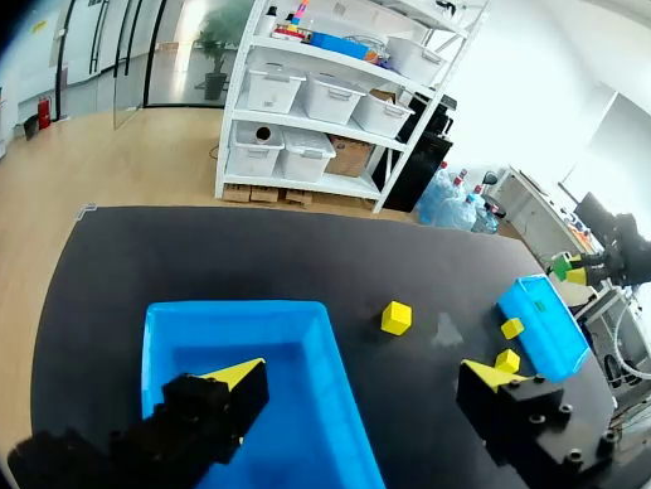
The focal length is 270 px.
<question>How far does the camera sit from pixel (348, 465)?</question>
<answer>The depth is 179 mm.</answer>
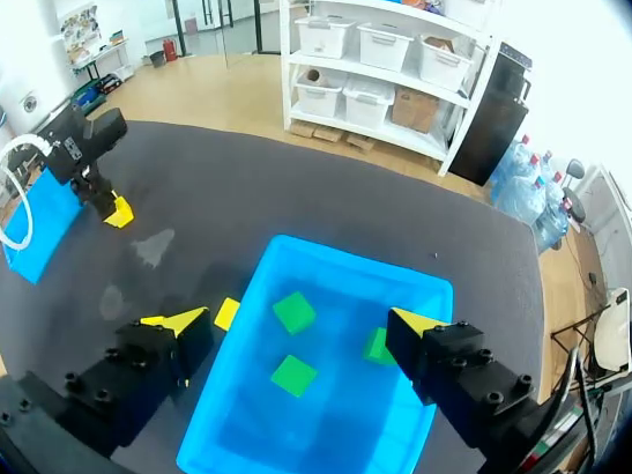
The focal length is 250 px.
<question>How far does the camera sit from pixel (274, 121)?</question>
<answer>The depth is 1635 mm.</answer>
